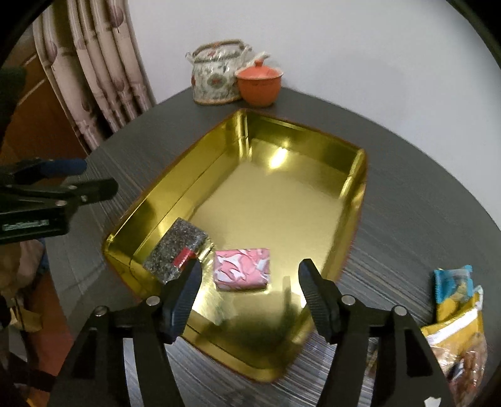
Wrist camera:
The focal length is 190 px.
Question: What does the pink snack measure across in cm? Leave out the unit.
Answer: 4.4

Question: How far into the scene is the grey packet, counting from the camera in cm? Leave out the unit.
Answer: 15.3

